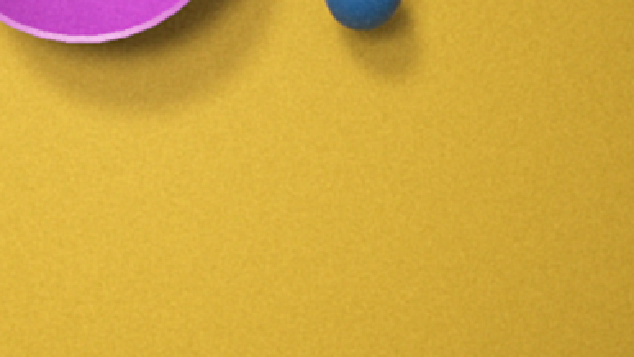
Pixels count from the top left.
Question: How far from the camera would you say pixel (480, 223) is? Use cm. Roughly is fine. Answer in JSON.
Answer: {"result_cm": 39}

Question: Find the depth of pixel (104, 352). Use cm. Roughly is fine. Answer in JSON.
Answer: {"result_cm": 37}

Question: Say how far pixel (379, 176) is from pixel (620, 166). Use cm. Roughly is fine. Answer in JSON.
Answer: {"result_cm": 14}

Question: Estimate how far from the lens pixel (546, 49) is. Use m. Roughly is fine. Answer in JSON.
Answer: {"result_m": 0.39}

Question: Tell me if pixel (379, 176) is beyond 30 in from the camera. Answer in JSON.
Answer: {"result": false}

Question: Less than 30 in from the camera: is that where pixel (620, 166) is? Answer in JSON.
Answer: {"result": true}

